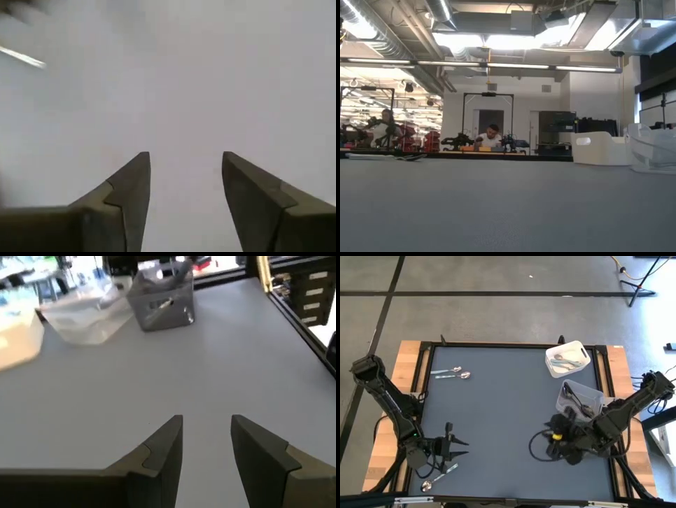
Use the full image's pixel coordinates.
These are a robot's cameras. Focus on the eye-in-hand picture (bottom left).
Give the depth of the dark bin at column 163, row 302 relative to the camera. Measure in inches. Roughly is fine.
I'd say 18 in.
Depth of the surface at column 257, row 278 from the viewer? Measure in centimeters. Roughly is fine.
60 cm or so.
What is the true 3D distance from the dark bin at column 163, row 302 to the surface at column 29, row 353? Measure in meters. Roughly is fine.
About 0.32 m apart.
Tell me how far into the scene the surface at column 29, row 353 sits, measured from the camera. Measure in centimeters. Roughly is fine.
It's roughly 53 cm from the lens.
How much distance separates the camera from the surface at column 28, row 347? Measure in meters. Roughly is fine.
Estimated at 0.52 m.
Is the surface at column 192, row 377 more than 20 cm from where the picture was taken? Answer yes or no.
Yes
